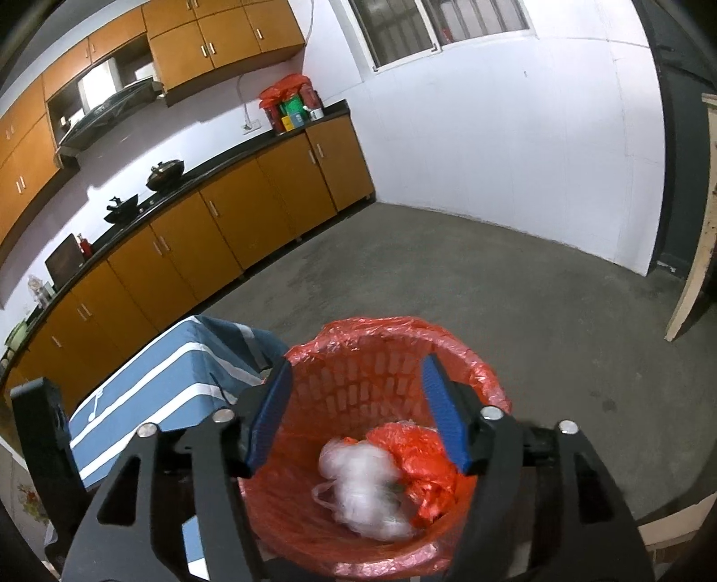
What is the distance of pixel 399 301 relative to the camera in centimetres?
113.4

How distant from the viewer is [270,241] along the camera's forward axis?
1777mm

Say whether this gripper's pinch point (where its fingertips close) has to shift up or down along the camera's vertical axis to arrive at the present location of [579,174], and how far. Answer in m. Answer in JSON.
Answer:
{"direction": "up", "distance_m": 0.513}

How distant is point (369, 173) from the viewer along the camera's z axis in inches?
78.36

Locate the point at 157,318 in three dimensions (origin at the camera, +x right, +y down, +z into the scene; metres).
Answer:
(-1.327, 0.177, 1.466)

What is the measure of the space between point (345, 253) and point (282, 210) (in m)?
0.545

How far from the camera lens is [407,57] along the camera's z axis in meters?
1.079

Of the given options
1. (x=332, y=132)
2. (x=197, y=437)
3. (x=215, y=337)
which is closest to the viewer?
(x=197, y=437)

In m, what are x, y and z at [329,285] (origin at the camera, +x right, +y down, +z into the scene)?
(-0.148, -0.028, 1.401)

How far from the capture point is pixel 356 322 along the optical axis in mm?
341

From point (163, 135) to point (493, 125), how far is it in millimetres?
2212

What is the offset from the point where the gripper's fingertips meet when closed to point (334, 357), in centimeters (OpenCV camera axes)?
(-3.0, 4.6, 21.0)

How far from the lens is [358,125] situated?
5.656 feet

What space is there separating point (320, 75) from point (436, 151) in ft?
3.883

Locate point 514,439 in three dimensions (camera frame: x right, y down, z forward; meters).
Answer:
(0.046, 0.043, 0.063)

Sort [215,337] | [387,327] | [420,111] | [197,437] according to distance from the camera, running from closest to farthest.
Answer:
1. [197,437]
2. [387,327]
3. [215,337]
4. [420,111]

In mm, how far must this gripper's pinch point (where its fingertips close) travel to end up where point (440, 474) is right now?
235

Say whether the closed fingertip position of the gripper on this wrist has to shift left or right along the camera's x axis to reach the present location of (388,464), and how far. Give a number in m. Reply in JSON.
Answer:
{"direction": "right", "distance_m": 0.034}

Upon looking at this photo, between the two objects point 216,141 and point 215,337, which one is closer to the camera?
point 215,337

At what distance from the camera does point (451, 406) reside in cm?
8.3

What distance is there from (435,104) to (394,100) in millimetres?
309

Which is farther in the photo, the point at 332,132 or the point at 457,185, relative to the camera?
the point at 332,132

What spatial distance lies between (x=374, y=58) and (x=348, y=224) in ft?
4.001

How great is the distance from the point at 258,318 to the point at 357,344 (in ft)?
3.836

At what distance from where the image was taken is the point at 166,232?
4.440 feet

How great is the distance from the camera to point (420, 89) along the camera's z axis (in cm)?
115.9

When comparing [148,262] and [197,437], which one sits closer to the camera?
[197,437]
